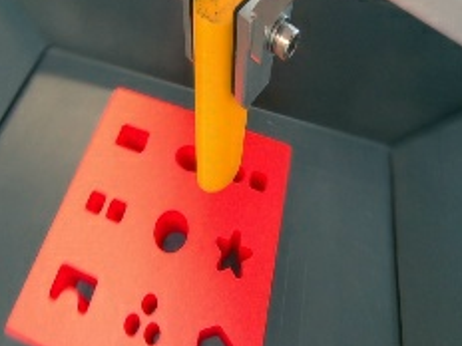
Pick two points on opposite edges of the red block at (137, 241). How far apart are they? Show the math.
Actual size ≈ 22.6 cm
Edge pixels: (57, 214), (270, 288)
Apparent size = √((270 - 57)² + (288 - 214)²) = 225 px
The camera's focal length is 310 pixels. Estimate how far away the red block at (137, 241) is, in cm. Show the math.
Distance from the camera = focal length × actual size / apparent size = 310 × 22.6 / 225 = 31.1 cm
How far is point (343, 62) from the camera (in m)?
0.384
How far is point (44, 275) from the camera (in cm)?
30.0
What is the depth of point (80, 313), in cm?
28.8
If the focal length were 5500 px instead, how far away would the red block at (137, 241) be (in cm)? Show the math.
Distance from the camera = focal length × actual size / apparent size = 5500 × 22.6 / 225 = 552.4 cm
